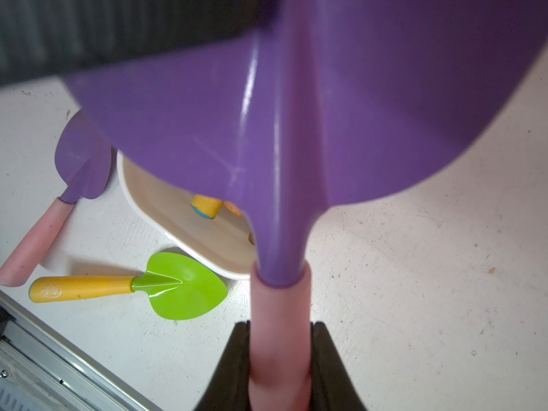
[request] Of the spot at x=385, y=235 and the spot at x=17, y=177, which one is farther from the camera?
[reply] Probably the spot at x=17, y=177.
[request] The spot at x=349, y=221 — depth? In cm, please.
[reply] I'd say 23 cm.
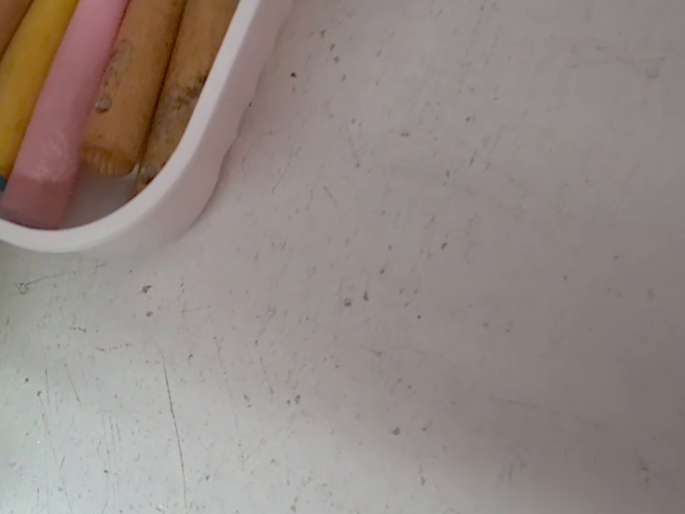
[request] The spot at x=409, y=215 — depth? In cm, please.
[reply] I'd say 27 cm.
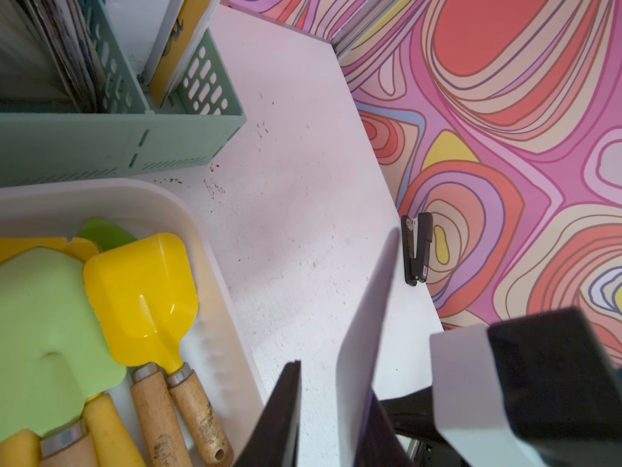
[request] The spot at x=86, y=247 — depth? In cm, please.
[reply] I'd say 19 cm.
